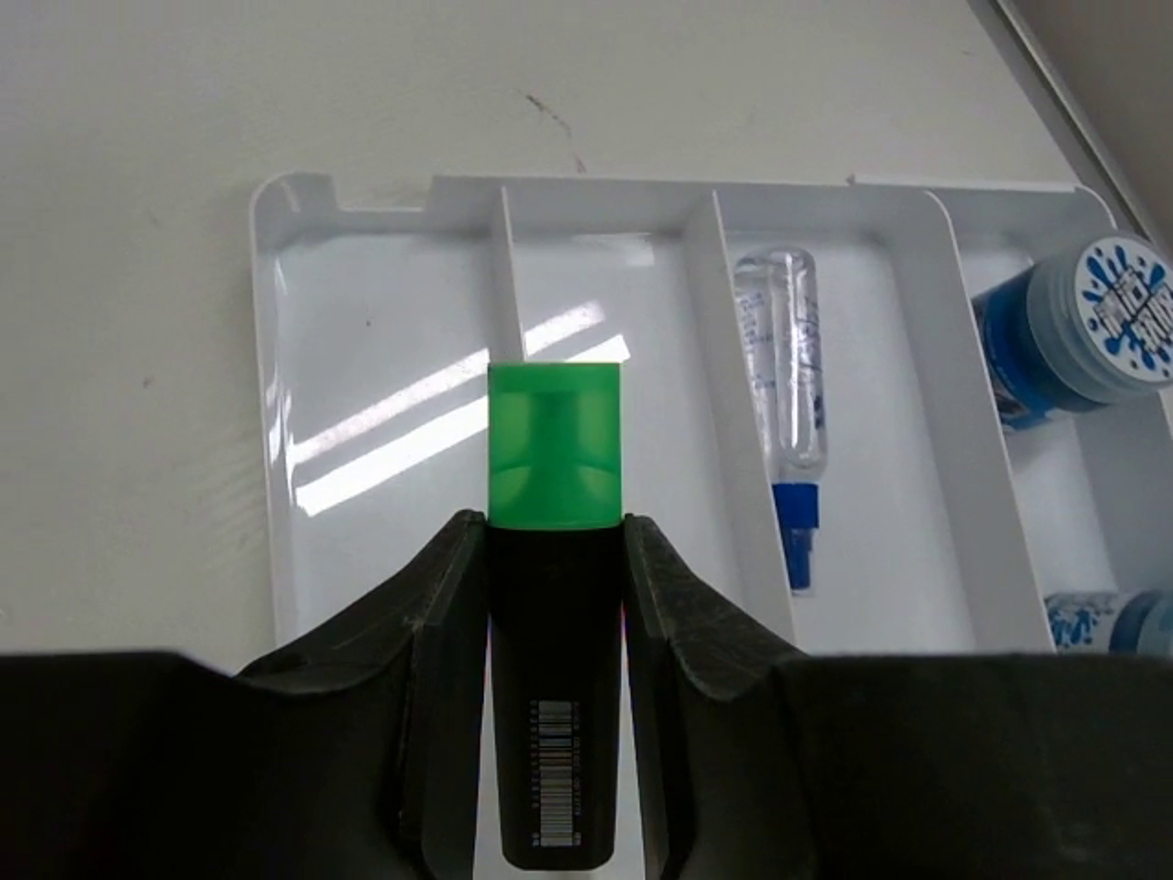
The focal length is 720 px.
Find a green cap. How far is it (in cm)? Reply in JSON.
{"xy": [554, 450], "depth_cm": 13.3}
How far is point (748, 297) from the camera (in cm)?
27.5
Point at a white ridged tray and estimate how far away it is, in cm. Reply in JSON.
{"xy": [385, 422], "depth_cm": 24.5}
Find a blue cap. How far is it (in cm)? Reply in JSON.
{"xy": [796, 506], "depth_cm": 25.3}
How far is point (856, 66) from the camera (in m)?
0.35
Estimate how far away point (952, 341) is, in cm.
29.2
